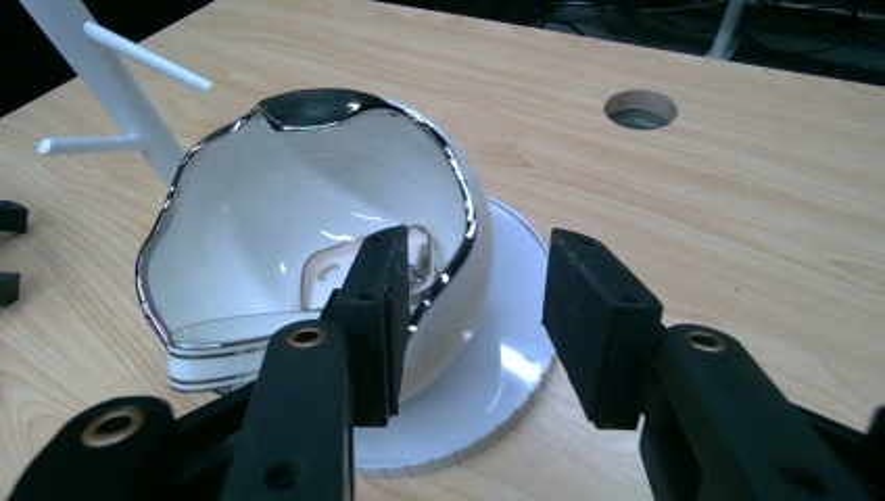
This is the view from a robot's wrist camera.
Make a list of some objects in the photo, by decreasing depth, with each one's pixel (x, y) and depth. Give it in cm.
white ceramic cup: [268, 213]; 22.2 cm
white mug rack: [94, 53]; 20.2 cm

